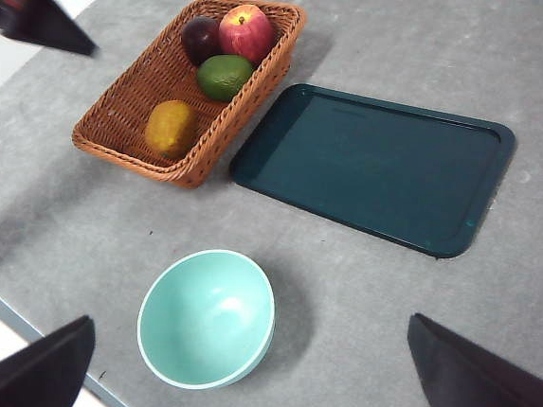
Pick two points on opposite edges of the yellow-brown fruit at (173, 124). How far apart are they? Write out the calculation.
Real size ≈ 7.2 cm
Opposite edges: (162, 156), (182, 101)
Apparent size = √((182 − 162)² + (156 − 101)²) = 59 px
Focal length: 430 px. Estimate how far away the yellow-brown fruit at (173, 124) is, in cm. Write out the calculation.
Depth = focal length × real size ÷ apparent size = 430 × 7.2 ÷ 59 = 52.5 cm
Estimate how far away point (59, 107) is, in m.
0.677
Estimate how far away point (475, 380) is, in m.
0.091
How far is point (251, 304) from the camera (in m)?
0.406
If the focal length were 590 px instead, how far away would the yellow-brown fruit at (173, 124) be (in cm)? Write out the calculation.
Depth = focal length × real size ÷ apparent size = 590 × 7.2 ÷ 59 = 72.0 cm
